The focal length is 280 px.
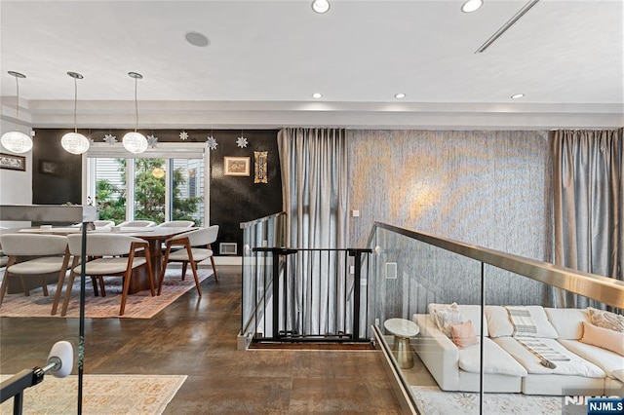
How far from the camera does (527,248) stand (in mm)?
4984

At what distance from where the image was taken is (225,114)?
4.58m

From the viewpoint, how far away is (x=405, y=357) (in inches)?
71.7

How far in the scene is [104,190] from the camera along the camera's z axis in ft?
17.1

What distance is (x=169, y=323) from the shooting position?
8.83 ft

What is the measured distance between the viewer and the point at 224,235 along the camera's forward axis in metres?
5.11

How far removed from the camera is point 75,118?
4.59m

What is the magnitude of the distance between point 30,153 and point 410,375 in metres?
6.77

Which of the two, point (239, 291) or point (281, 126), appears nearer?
point (239, 291)

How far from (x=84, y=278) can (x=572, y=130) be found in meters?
6.72

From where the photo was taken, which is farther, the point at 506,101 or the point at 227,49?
the point at 506,101

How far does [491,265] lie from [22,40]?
4.18 metres

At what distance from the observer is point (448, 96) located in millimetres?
4023

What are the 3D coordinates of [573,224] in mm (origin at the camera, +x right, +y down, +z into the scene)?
(4443, 290, 4711)

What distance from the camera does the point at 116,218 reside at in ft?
17.1

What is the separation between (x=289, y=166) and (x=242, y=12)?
269cm

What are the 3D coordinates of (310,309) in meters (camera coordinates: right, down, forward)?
(-0.03, 1.76, 4.79)

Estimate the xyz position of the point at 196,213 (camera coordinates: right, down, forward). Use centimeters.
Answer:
(-218, 12, 524)

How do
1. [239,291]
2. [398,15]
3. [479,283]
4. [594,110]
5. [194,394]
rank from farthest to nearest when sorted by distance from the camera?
1. [594,110]
2. [239,291]
3. [398,15]
4. [194,394]
5. [479,283]

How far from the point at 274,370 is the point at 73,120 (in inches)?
207

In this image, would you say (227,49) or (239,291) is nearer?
(227,49)

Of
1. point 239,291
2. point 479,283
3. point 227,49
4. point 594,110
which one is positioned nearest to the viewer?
point 479,283

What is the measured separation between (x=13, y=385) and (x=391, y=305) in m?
2.16
